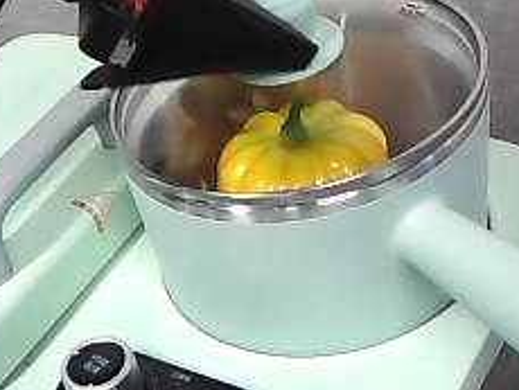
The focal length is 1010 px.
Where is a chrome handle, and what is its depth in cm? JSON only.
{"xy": [82, 109], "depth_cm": 48.9}
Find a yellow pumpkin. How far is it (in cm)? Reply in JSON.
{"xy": [303, 143], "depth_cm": 45.6}
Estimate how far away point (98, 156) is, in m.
0.504
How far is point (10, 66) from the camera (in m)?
0.614
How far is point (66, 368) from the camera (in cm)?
43.8
